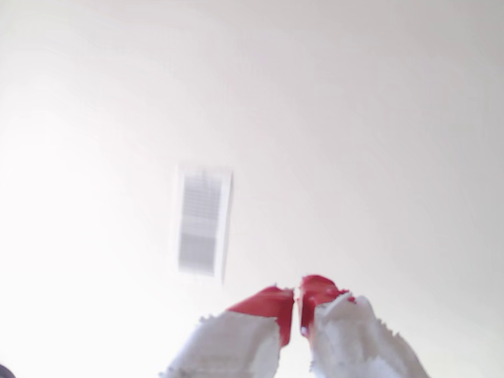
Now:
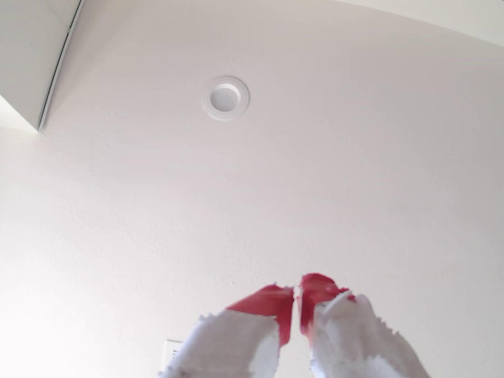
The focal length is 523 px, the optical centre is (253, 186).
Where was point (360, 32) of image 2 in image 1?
out of view
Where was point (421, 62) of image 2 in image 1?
out of view
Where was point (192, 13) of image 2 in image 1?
out of view
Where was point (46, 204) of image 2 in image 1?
[54, 25]
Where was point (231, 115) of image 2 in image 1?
out of view
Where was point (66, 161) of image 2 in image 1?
out of view
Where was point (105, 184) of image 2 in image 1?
out of view
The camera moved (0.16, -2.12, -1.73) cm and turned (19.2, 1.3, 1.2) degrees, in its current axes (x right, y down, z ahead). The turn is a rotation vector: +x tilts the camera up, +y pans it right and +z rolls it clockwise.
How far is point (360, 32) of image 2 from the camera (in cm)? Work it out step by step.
In image 1: out of view, so can't triangulate
Depth by eye ≈ 66.4 cm
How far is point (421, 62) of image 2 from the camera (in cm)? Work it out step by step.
In image 1: out of view, so can't triangulate
Depth by eye ≈ 66.0 cm
